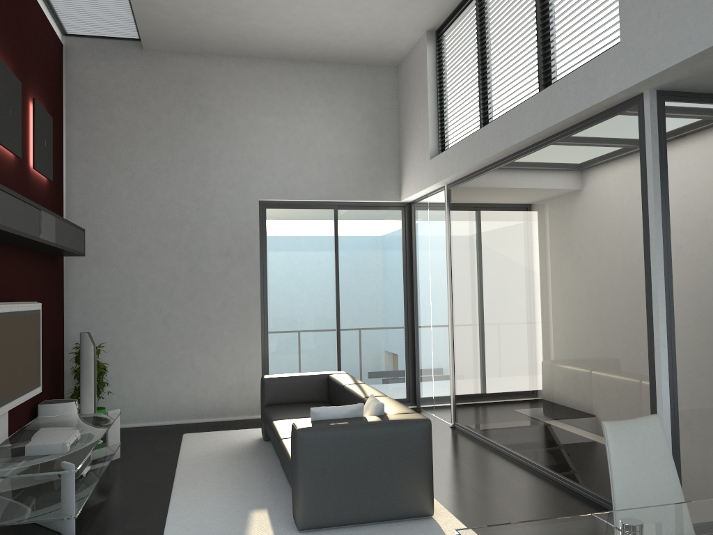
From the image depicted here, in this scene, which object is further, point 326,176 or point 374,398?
point 326,176

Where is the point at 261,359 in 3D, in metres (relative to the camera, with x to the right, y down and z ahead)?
(-1.19, 1.15, 7.72)

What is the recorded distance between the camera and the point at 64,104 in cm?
723

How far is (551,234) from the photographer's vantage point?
484cm

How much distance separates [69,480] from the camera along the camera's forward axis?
393 cm

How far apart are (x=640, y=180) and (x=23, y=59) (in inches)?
210

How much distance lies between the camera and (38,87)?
618 cm

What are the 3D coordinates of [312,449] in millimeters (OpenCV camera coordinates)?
(-275, 1150, 3899)

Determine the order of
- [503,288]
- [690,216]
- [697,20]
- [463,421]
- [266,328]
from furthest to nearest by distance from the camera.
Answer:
[266,328] > [463,421] > [503,288] > [690,216] > [697,20]

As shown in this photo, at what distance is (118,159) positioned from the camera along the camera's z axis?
7.35 m

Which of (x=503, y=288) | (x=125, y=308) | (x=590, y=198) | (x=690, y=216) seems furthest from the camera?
(x=125, y=308)

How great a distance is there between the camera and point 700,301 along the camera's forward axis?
3.77 m

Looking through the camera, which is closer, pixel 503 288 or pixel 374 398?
pixel 374 398

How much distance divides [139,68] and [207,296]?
2.87 metres

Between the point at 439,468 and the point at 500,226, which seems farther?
the point at 500,226

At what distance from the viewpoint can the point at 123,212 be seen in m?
7.33

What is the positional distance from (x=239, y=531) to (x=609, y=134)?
11.6ft

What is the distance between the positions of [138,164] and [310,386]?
11.2 feet

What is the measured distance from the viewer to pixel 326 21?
6.81m

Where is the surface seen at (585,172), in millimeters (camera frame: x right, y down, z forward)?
(1633, -677, 4396)

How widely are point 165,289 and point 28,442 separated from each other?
9.55 ft

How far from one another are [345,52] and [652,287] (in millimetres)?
5205

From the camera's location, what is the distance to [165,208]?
744cm
